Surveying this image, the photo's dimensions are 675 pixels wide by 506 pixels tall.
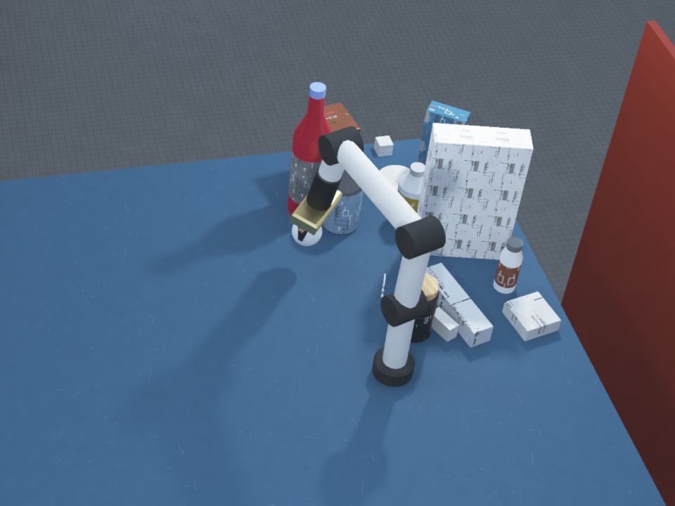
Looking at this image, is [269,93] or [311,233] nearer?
[311,233]

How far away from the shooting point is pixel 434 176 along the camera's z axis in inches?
94.73

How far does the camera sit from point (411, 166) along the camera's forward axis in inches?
99.50

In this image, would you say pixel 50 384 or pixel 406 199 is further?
pixel 406 199

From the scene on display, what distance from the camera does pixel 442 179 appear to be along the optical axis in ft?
7.914

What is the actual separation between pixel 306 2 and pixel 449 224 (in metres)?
2.422

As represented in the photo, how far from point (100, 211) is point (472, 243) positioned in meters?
0.729

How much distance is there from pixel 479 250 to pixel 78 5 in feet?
8.269

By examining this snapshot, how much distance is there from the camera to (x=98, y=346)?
7.559 feet

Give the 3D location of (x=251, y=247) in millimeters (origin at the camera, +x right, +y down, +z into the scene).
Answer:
(-166, -12, 2521)

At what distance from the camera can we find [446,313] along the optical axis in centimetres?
242.6

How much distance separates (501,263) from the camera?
2.451m

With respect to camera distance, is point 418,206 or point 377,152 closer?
point 418,206

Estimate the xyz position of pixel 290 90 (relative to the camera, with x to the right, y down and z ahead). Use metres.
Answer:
(-0.156, -0.542, 4.348)

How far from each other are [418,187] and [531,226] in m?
1.501

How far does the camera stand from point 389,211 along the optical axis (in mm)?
2120

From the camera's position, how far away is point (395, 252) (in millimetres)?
2546
